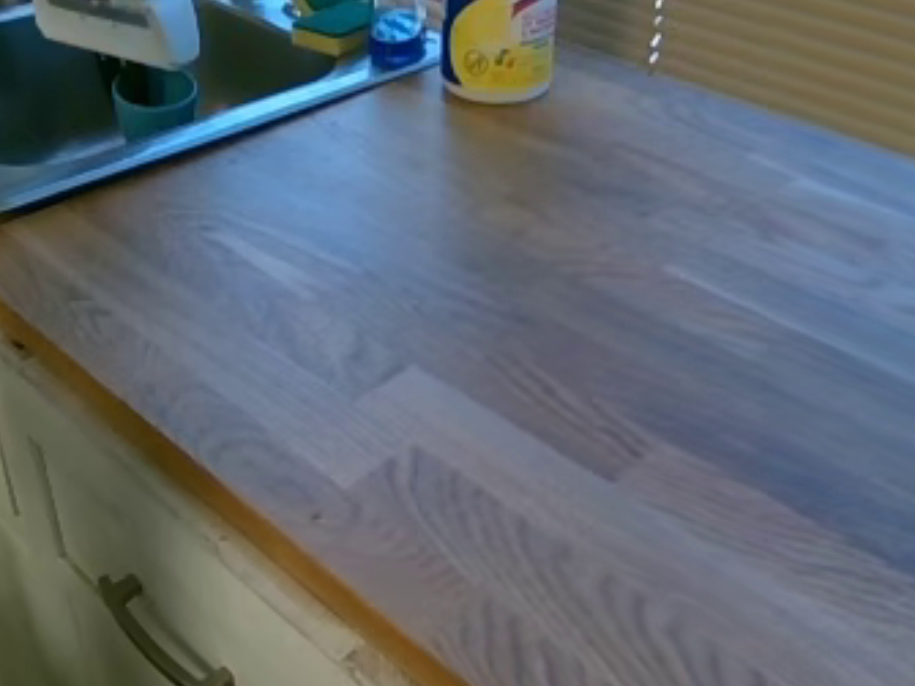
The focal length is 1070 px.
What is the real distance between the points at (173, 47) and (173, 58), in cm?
1.2
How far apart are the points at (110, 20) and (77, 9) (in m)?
0.046
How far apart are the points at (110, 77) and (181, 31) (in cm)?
13.0
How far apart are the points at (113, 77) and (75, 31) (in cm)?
5.8
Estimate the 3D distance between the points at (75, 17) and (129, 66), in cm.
7.3
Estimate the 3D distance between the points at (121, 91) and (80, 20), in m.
0.079
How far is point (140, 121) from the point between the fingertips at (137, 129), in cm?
1.6
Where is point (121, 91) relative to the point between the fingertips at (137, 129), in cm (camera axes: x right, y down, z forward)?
-0.8, -3.5, -3.5
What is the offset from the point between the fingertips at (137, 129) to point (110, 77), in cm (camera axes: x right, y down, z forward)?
-1.9, -4.9, -3.6
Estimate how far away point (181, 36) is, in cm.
101.1
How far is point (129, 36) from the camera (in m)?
1.036
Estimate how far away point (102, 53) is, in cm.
108.5
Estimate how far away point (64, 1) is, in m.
1.071
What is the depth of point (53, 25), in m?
1.097
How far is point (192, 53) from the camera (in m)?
1.027
